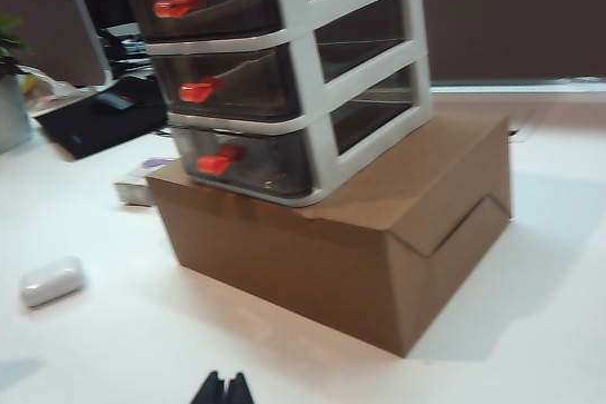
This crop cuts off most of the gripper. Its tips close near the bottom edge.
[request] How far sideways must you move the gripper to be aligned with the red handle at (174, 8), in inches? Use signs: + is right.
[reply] -2.3
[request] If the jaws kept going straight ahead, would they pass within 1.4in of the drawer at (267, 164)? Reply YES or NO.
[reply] NO
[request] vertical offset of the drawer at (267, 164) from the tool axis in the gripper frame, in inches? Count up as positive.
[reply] -2.7
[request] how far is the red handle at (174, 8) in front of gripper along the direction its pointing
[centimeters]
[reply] 25.7
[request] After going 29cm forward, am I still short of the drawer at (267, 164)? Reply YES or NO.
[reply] NO
